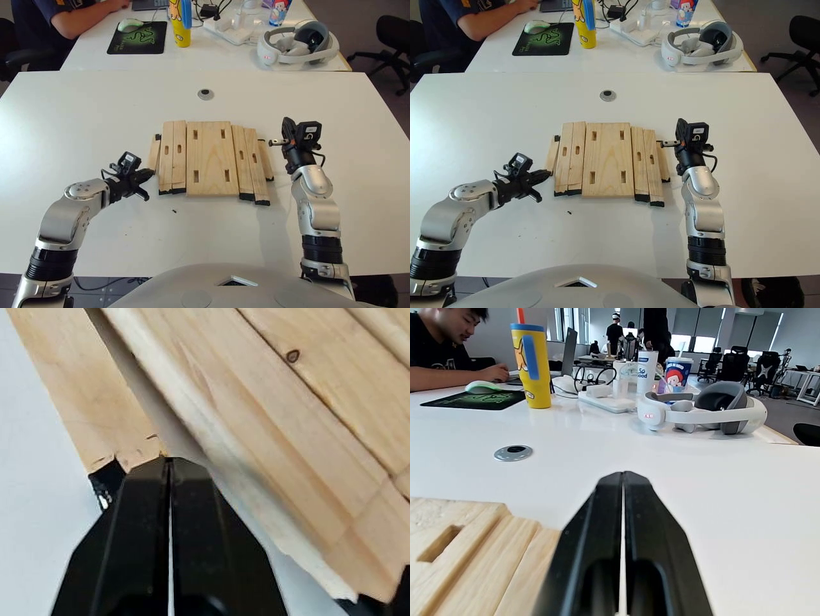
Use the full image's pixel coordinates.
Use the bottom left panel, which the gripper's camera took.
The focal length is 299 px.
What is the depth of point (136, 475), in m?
0.082
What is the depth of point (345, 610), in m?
0.088
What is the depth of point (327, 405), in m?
0.098
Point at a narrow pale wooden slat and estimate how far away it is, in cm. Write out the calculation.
Position in the image: (55, 362)
Endpoints: (28, 353), (91, 322)
Apparent span = sqrt((91 - 28)^2 + (353 - 322)^2) = 70 px
Actual span ≈ 2.7 cm
Distance from the camera = focal length * actual span / apparent span = 299 * 2.7 / 70 = 11.5 cm
